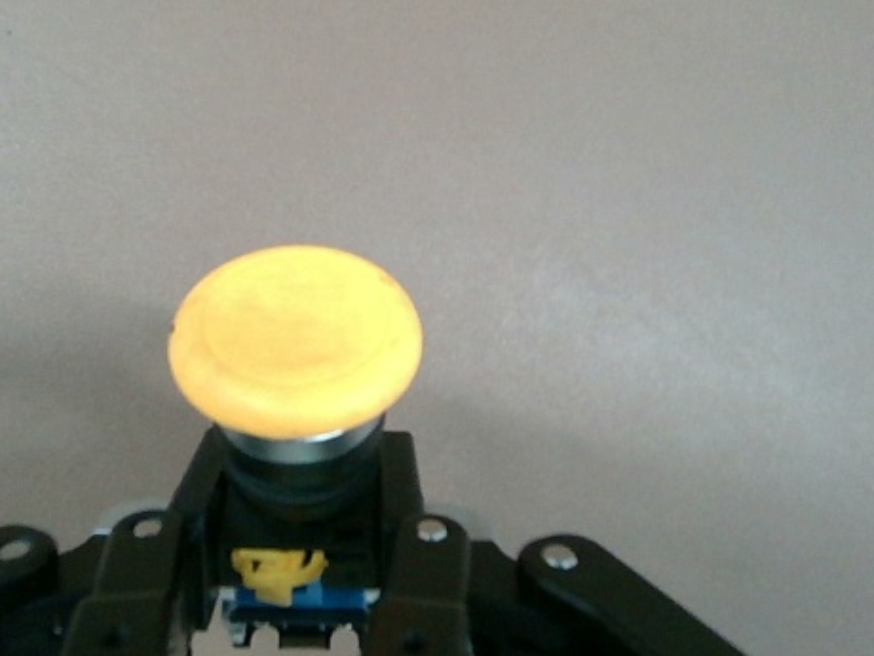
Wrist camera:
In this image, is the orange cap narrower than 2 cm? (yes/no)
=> no
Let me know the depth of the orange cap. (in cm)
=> 10.9
